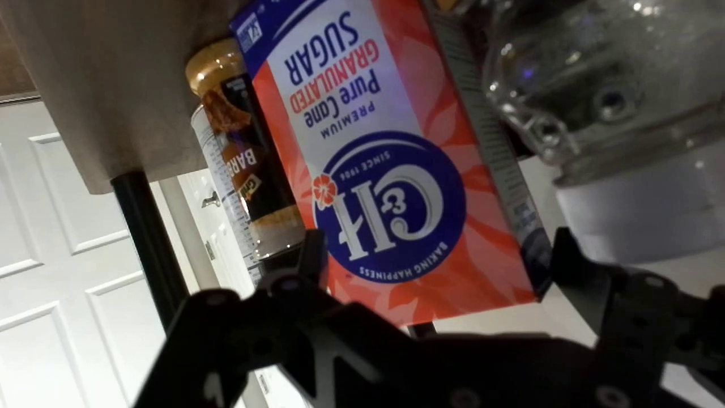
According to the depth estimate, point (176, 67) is 22.8cm from the camera.
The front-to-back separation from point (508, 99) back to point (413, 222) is 5.7cm.
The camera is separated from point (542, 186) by 44.8cm.
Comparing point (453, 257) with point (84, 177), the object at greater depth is point (84, 177).
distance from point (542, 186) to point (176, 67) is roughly 37.2cm
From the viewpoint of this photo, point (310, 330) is 9.7cm away.
